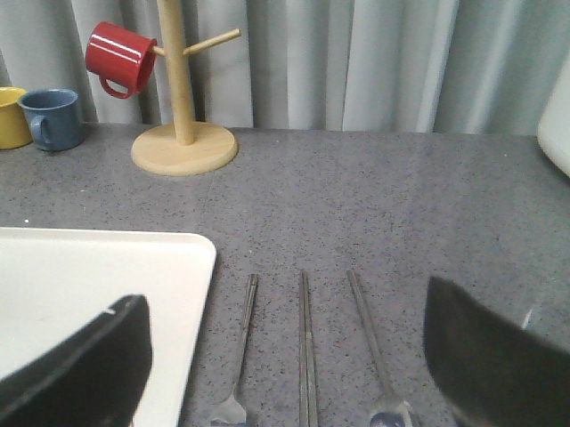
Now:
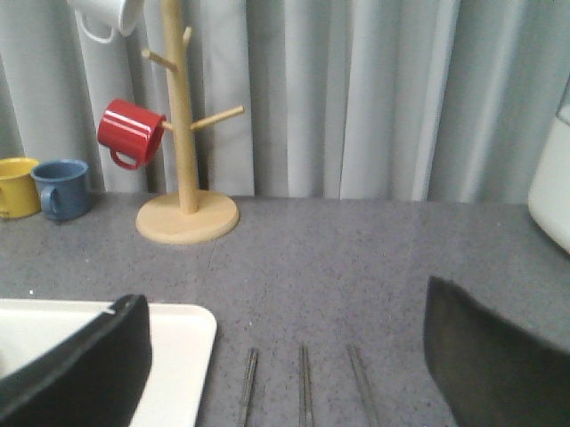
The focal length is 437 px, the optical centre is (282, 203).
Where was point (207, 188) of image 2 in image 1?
[203, 119]
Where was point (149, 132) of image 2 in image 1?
[139, 57]
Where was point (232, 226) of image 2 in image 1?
[230, 158]
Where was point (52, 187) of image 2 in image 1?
[41, 117]
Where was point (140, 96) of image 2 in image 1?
[130, 22]
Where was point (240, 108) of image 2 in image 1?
[237, 30]
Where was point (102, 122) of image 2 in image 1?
[89, 47]
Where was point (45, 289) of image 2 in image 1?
[41, 218]
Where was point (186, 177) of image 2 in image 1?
[181, 106]
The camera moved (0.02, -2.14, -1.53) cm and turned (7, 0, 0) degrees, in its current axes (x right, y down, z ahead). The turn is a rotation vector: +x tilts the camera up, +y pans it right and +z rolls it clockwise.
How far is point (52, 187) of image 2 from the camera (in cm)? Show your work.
Match in image 1: (41, 117)
Lens distortion: small
Without the rotation = (41, 117) rotated by (-7, 0, 0) degrees = (45, 171)
Shift in y = 171 - 187 = -16 px
Pixels from centre = 171 - 203 = -32 px
Depth = (focal length * move down - pixels from centre * move ahead) / shift = (437 * (-2.14) - (-32) * (-1.53)) / (-16) = (-935.18 - 48.96) / (-16) = -984.14 / (-16) = 61.5 cm
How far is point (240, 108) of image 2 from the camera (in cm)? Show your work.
Match in image 1: (237, 30)
Lens distortion: small
Without the rotation = (237, 30) rotated by (-7, 0, 0) degrees = (239, 89)
Shift in y = 89 - 108 = -19 px
Pixels from centre = 89 - 203 = -114 px
Depth = (focal length * move down - pixels from centre * move ahead) / shift = (437 * (-2.14) - (-114) * (-1.53)) / (-19) = (-935.18 - 174.42) / (-19) = -1109.6 / (-19) = 58.4 cm
